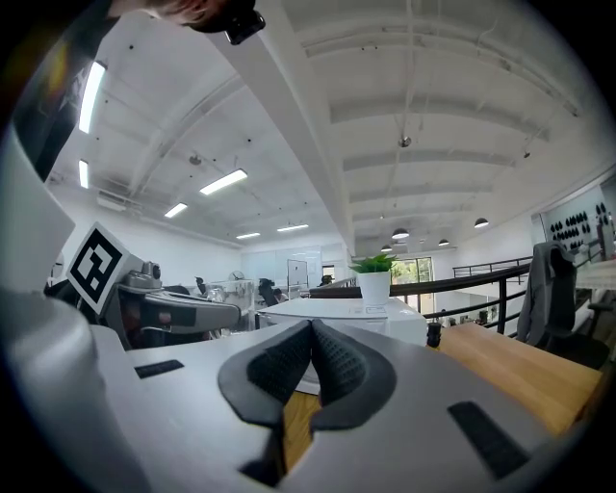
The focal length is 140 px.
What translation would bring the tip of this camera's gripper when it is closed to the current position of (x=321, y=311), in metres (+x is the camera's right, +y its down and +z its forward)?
(0.043, 0.142, 0.315)

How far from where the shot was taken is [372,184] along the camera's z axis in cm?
438.0

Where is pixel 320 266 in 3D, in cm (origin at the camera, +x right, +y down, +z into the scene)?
(48.3, 84.4, 649.9)

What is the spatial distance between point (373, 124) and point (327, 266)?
17.773 feet

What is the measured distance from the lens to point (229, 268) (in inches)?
268.76

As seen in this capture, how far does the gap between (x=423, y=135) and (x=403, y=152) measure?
26.66 inches

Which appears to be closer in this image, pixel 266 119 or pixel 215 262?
pixel 266 119

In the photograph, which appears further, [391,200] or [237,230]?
[237,230]

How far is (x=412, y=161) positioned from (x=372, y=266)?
4.351 meters

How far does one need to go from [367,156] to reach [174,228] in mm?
7166

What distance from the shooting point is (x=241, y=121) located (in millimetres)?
2128

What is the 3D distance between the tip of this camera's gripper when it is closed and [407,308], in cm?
38.8

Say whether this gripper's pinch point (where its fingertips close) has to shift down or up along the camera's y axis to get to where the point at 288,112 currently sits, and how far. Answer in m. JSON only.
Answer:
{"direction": "up", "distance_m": 1.009}

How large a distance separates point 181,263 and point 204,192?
161.57 inches

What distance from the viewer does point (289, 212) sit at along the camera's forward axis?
6.065 meters

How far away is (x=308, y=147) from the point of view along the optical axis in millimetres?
1155

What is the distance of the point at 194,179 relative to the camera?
3459 mm

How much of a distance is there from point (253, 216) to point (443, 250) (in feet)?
31.758

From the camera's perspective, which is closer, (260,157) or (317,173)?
(317,173)

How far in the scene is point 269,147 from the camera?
288.7cm

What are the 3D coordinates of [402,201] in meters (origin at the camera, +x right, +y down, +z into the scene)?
(3.567, -1.769, 4.937)

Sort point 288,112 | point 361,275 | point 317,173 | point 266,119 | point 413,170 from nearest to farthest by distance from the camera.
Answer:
point 361,275 → point 288,112 → point 317,173 → point 266,119 → point 413,170

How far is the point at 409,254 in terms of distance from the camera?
6.651m

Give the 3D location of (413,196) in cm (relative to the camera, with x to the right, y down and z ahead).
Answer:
(381.0, -187.3, 457.3)

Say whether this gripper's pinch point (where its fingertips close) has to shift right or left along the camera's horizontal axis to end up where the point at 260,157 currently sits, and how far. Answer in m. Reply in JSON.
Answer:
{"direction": "left", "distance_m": 1.215}

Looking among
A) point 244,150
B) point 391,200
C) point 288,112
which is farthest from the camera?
point 391,200

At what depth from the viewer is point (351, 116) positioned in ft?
6.672
